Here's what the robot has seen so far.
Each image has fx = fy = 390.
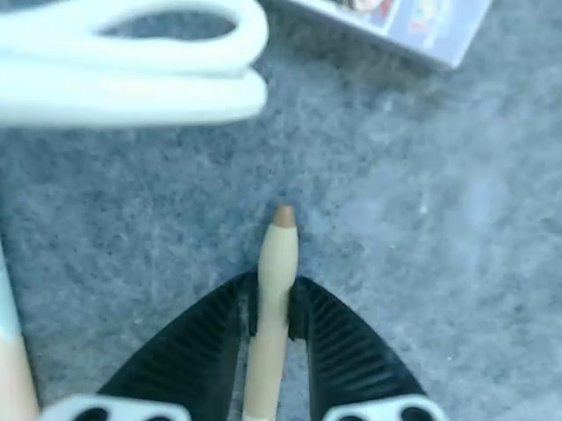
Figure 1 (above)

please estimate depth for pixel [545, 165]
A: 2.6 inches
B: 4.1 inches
B
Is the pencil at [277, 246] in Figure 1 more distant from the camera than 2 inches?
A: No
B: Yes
B
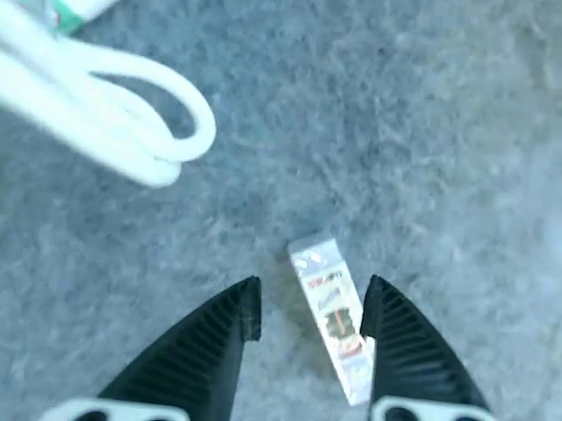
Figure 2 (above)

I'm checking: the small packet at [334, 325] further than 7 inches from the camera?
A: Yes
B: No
B
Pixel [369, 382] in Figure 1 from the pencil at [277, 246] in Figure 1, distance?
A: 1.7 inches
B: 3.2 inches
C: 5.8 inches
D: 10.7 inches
A
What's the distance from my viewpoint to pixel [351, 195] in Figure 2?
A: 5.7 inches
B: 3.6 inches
A
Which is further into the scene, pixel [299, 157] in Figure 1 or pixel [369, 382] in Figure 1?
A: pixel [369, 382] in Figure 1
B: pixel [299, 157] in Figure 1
B
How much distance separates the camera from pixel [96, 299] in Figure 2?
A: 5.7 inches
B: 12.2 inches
A
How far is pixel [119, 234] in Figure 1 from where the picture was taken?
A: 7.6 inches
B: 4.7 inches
B
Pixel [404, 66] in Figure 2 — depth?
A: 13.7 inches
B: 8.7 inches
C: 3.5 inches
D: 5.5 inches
D
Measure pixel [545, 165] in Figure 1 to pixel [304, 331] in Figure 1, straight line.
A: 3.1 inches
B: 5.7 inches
A
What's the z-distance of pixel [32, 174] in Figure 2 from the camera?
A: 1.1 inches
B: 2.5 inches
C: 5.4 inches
C
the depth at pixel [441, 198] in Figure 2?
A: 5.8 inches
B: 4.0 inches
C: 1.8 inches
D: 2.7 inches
A
